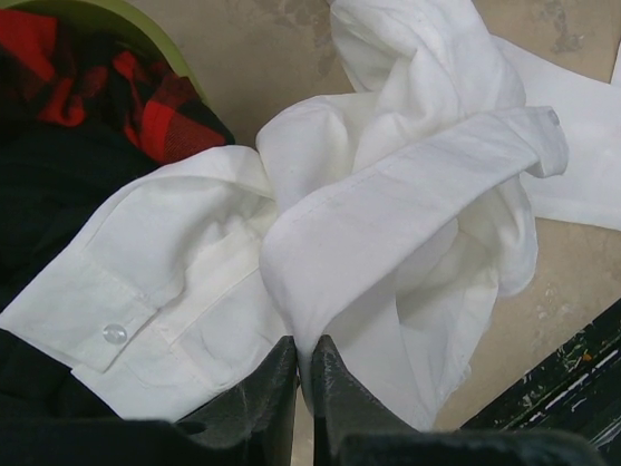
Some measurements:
What left-right shift would put the TCP in line with the black garment @ (36, 186)?
Options: 14.7 centimetres to the right | 14.7 centimetres to the left
Answer:
14.7 centimetres to the left
Tell me how much farther the gripper must advance to line up with the black garment @ (36, 186).
Options: 16.0 centimetres | 37.0 centimetres | 10.6 centimetres | 24.4 centimetres
Answer:
10.6 centimetres
